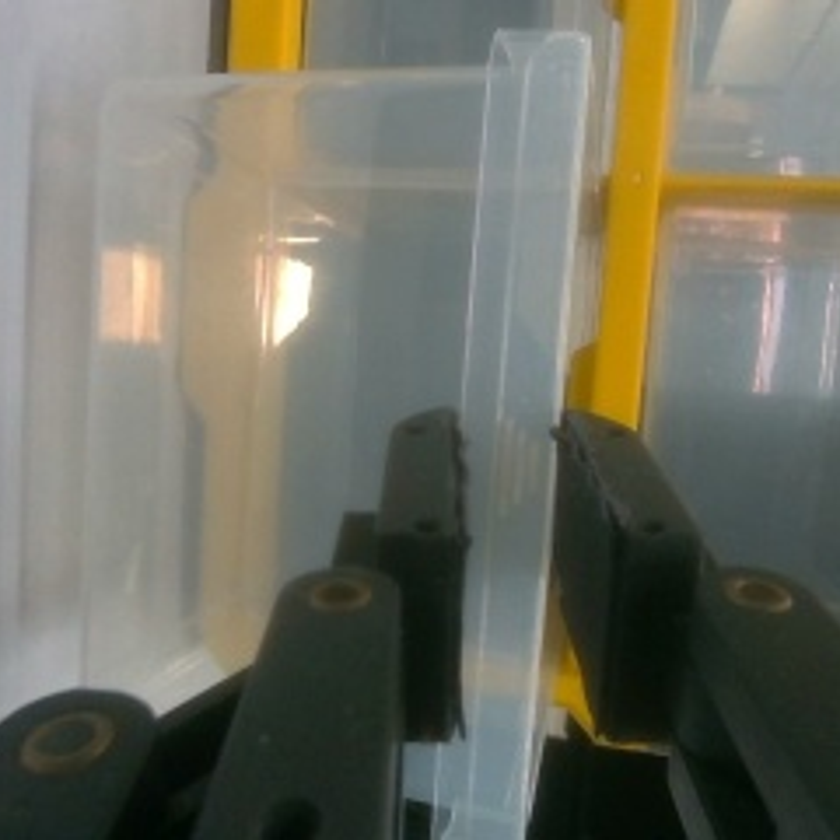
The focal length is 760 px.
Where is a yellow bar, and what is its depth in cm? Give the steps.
Position in the image: (264, 47)
Edges: (229, 35), (302, 35)
Apparent span = 302 - 229 = 73 px
Actual span ≈ 1.9 cm
Distance from the camera = focal length · actual span / apparent span = 760 · 1.9 / 73 = 19.8 cm
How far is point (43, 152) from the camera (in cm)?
14.8
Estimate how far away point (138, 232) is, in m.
0.168
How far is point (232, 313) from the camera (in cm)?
17.0
